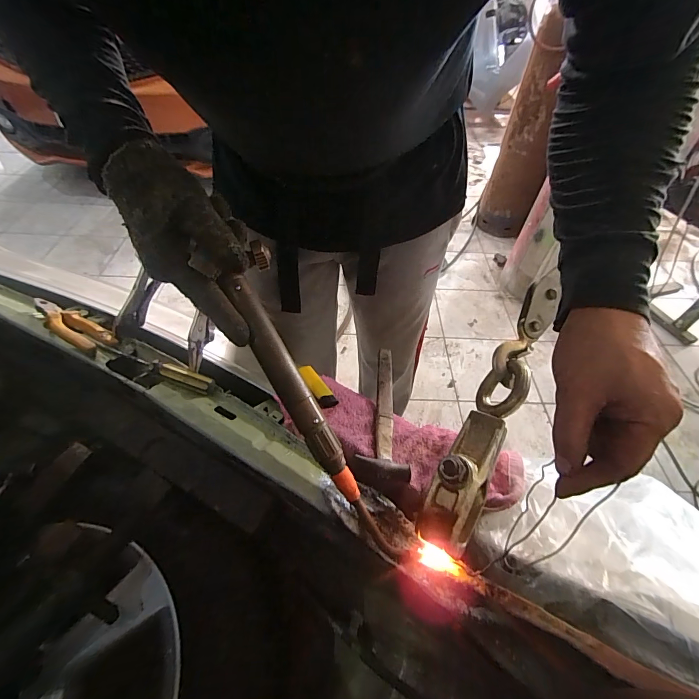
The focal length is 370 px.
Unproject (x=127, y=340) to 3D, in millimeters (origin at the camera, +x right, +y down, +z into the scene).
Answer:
(-306, -13, 506)

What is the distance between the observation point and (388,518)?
1.211 ft

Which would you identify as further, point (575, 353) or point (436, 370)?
point (436, 370)

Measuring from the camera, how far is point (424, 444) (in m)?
0.469

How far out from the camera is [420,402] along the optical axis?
130.9 centimetres

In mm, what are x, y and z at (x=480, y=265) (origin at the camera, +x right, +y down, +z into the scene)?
(684, -439, 1910)

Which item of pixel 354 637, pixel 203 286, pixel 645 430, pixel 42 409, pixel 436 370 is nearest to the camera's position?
pixel 645 430

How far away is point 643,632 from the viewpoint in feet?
0.920

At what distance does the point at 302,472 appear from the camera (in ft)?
1.284

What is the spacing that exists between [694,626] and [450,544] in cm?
17.8

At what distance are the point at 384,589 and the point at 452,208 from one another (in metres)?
0.536

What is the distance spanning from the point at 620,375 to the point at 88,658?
0.651 meters

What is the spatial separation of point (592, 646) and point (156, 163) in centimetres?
47.8

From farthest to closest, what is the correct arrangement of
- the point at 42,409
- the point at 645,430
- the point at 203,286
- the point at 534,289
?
the point at 42,409
the point at 534,289
the point at 203,286
the point at 645,430

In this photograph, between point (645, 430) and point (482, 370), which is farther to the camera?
point (482, 370)

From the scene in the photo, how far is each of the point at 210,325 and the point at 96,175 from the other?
0.215m

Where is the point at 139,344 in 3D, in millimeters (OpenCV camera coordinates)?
(-293, -7, 510)

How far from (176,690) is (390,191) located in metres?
0.659

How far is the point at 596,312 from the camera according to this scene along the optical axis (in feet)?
0.869

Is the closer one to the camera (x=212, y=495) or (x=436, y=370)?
(x=212, y=495)

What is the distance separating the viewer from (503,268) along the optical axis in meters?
1.847

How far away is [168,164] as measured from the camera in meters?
0.292

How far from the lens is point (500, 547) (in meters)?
0.357
